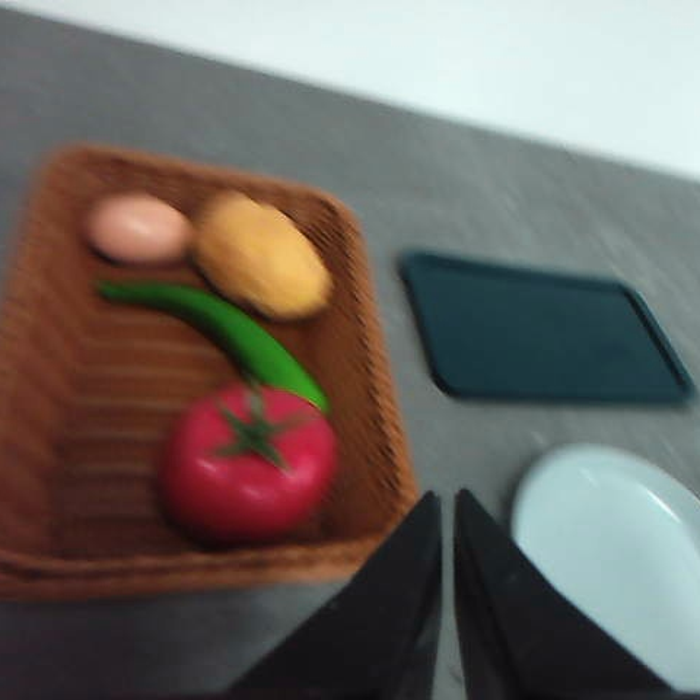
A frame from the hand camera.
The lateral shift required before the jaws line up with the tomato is 9.0 cm to the left.
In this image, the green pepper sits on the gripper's left.
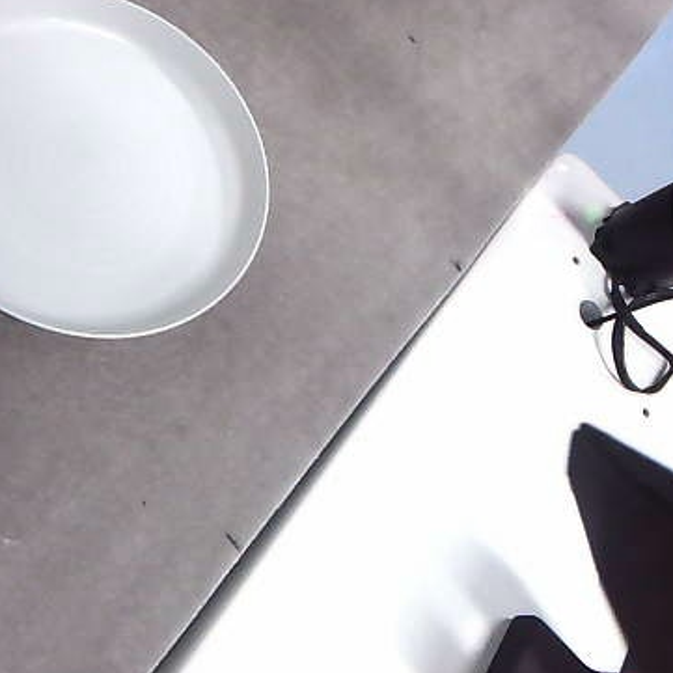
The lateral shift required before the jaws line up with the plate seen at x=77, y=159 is 9.4 cm to the left.
